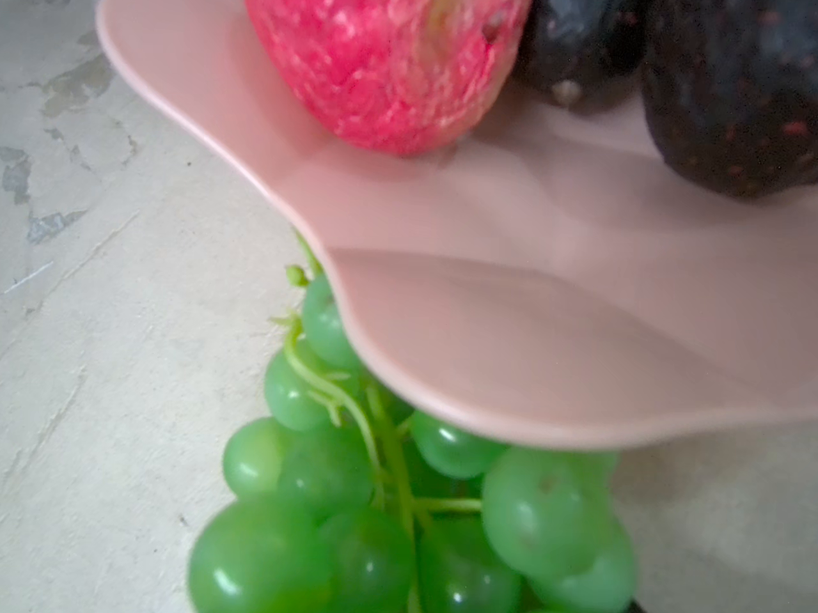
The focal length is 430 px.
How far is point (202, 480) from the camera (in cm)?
12.7
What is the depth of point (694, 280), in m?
0.083
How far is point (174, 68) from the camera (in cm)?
8.2
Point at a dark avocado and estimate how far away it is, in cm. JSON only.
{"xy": [794, 62], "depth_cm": 7.1}
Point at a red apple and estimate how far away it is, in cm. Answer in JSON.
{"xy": [393, 49], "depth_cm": 7.3}
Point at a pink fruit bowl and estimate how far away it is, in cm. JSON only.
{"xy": [499, 241], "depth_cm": 9.3}
